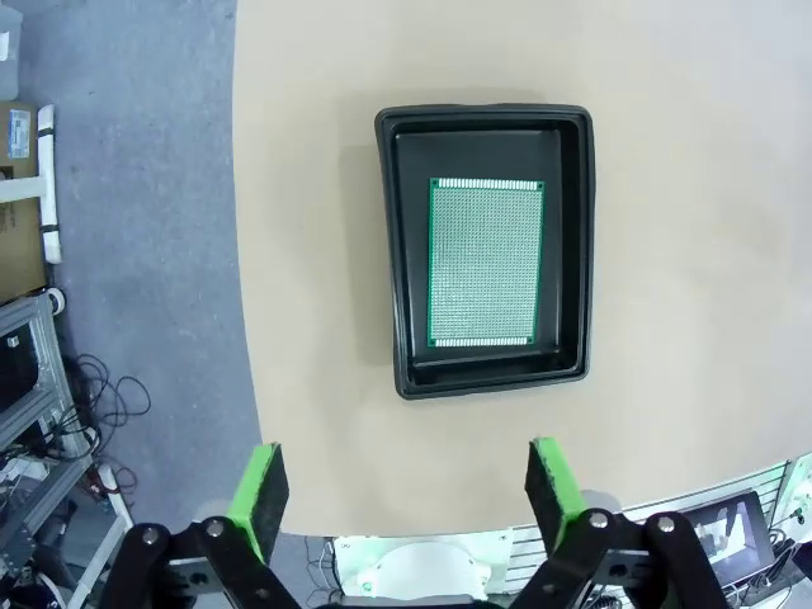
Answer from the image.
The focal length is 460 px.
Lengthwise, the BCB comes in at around 5 inches.
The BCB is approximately 3 inches in width.
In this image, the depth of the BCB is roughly 12 inches.
